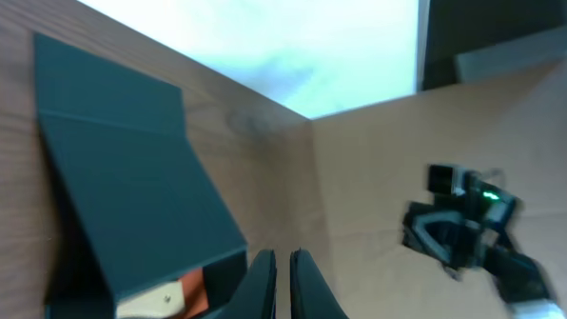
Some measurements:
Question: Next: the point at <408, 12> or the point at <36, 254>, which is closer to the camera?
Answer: point at <36, 254>

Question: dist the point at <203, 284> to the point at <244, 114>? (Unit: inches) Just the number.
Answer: 14.1

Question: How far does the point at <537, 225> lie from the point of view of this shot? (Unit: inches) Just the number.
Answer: 32.8

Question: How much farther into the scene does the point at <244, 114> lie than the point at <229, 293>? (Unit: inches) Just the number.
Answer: 9.7

